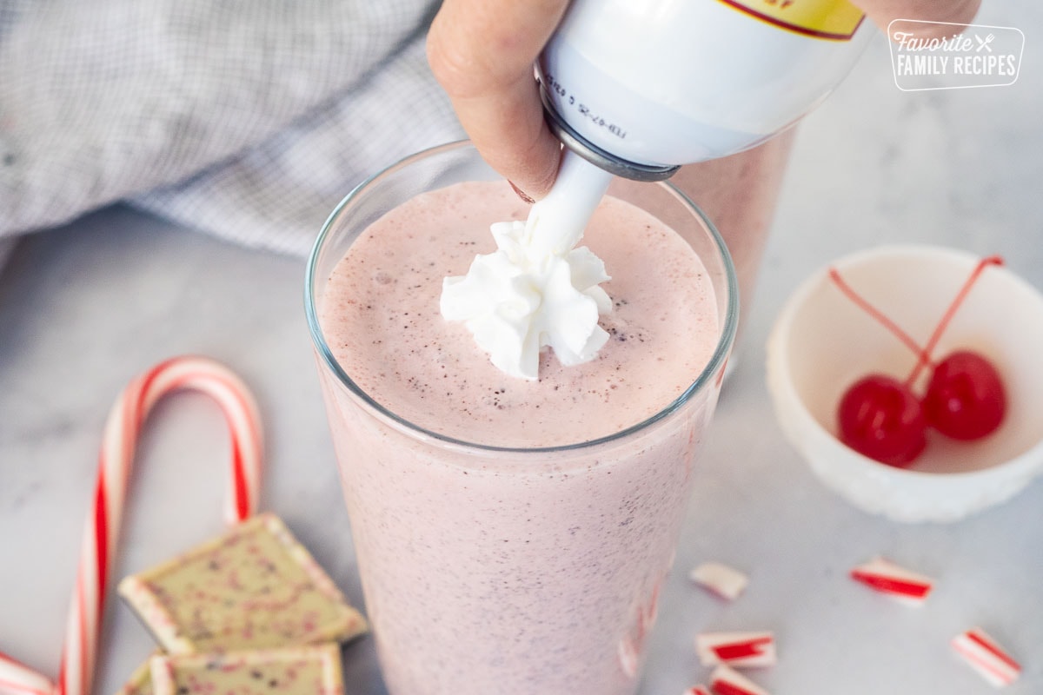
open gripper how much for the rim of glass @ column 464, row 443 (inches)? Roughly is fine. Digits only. 3
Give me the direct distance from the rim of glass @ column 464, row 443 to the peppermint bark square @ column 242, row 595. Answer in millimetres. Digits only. 140
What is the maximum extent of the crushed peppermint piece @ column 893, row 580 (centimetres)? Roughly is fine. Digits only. 2
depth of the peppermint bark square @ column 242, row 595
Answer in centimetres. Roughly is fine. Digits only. 38
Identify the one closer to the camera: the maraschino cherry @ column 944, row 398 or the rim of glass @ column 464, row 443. rim of glass
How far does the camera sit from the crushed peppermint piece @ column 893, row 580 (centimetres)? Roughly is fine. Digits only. 40
